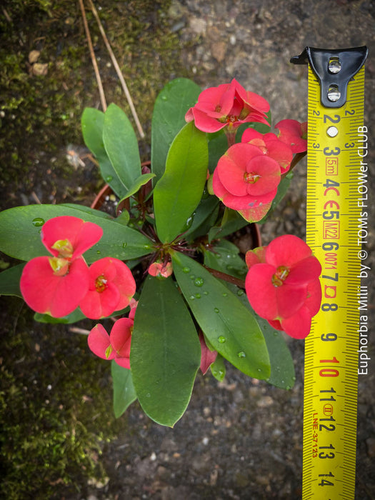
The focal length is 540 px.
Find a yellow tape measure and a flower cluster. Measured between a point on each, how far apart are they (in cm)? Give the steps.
Yellow tape measure: pixel (336, 272), depth ~ 20.6 cm
Flower cluster: pixel (253, 151), depth ~ 15.9 cm
Difference in the image plane ~ 5.3 cm
Depth difference = 20.6 - 15.9 = 4.7 cm
Distance = sqrt(difference in the image plane**2 + depth difference**2) = sqrt(5.3**2 + 4.7**2) = 7.1 cm
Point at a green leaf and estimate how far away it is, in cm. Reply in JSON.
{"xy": [163, 352], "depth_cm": 18.0}
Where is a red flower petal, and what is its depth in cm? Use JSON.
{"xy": [53, 286], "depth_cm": 14.4}
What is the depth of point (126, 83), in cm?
27.9
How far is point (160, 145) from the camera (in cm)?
21.0
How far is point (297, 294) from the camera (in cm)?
15.0
